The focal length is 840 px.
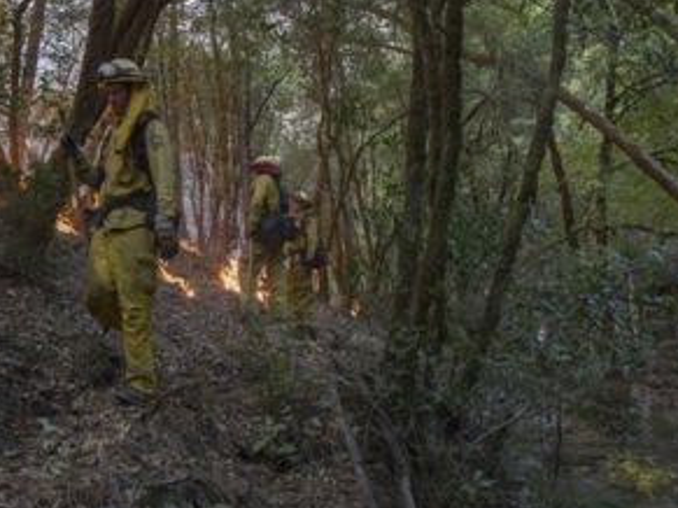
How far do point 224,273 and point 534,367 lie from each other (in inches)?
475

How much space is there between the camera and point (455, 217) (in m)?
6.31

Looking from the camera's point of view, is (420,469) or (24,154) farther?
(24,154)

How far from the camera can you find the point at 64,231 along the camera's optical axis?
1097 cm

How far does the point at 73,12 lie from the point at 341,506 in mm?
8211

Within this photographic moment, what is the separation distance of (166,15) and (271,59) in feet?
8.53

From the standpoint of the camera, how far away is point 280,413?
5498 mm

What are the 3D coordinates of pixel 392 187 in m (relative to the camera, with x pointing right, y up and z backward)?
(0.45, 0.57, -7.29)

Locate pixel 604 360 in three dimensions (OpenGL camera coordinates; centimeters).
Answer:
(157, -63, -519)

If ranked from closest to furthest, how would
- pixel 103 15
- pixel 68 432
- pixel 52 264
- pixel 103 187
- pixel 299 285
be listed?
pixel 68 432, pixel 103 187, pixel 103 15, pixel 52 264, pixel 299 285

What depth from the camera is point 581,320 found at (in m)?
5.31

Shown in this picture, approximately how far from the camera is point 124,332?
4767mm

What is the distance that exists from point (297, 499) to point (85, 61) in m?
3.63

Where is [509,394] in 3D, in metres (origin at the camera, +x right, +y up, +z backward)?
(1.04, -0.87, -5.31)

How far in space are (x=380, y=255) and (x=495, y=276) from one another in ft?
9.03

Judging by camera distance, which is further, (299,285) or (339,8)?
(299,285)

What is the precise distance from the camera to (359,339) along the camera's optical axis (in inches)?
326

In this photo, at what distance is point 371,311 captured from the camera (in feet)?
27.3

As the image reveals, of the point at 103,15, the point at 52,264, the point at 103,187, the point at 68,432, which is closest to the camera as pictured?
the point at 68,432

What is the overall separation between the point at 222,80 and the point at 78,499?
13.8 metres

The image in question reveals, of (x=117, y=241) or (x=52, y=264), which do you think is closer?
(x=117, y=241)

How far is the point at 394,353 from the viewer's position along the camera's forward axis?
5427mm

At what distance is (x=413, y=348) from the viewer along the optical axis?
5.35 m
